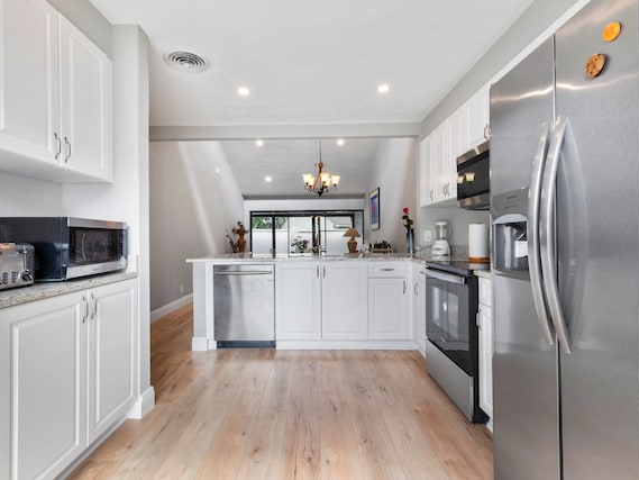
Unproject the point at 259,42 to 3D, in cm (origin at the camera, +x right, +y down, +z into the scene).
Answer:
(-40, -133, 241)

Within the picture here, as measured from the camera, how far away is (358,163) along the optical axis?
27.1ft

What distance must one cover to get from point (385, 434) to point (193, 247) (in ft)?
16.8

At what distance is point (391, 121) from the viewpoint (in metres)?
4.03

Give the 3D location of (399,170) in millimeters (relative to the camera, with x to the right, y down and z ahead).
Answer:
(1367, -1202, 6264)

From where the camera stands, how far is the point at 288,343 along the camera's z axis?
3613mm

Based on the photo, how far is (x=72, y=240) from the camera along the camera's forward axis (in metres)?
1.64

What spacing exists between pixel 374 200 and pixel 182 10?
6.66m

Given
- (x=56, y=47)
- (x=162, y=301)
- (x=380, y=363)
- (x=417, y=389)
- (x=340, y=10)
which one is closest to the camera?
(x=56, y=47)

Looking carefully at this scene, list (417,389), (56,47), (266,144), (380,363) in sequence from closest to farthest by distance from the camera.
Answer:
(56,47)
(417,389)
(380,363)
(266,144)

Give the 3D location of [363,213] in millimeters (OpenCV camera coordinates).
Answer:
(1183, -737, 9873)

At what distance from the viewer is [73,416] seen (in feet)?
5.12

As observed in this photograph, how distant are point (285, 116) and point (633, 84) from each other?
129 inches

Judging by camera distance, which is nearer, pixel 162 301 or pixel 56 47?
pixel 56 47

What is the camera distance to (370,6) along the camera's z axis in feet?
6.83

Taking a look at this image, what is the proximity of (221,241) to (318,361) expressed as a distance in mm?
5466

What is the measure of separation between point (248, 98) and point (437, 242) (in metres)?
2.29

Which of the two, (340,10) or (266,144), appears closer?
(340,10)

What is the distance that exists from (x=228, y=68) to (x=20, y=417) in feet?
8.21

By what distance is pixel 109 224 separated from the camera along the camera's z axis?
1.95 m

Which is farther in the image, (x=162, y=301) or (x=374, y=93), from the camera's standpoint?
(x=162, y=301)

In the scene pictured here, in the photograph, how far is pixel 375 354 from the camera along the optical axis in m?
3.49

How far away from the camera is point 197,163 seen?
654 centimetres
